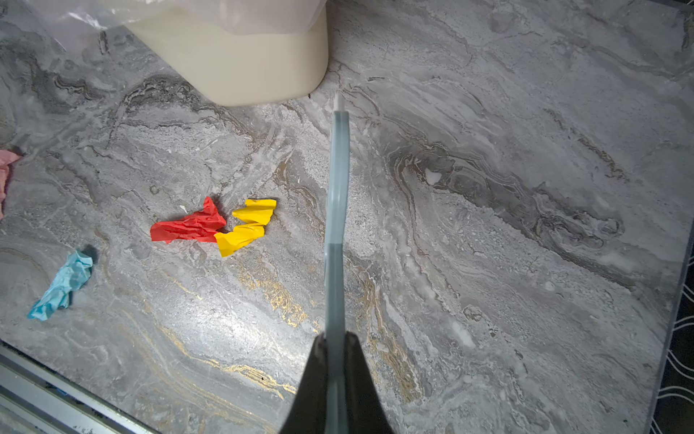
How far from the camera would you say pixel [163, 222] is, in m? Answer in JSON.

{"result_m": 0.310}

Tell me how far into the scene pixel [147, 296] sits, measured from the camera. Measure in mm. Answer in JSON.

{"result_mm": 316}

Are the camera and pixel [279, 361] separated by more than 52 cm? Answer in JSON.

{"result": false}

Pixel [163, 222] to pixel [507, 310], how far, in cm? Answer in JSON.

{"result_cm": 43.1}

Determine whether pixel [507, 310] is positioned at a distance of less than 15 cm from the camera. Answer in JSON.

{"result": false}

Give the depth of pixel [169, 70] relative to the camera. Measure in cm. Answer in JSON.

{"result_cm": 35.5}

